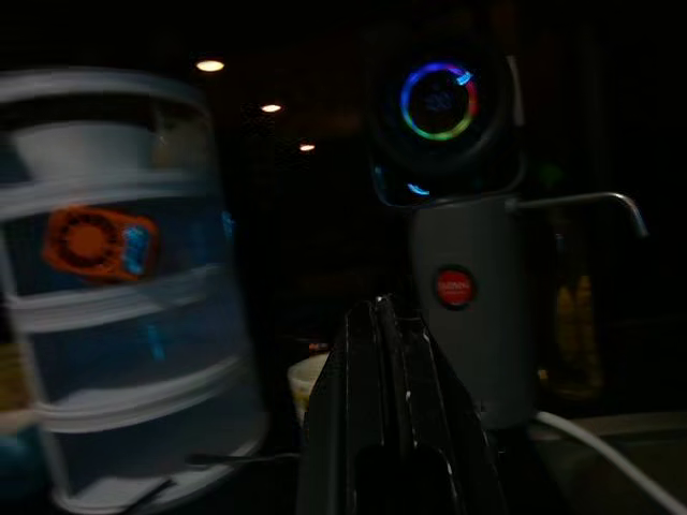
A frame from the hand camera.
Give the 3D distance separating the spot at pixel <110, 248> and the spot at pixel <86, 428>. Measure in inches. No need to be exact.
About 7 inches.
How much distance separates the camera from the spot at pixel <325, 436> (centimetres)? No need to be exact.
About 7 centimetres.
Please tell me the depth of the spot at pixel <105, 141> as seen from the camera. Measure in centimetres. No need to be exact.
About 39 centimetres.
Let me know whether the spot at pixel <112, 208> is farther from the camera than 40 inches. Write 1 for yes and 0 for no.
0
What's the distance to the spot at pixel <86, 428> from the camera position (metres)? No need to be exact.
About 0.39 metres.
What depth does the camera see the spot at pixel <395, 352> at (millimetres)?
About 80 millimetres.
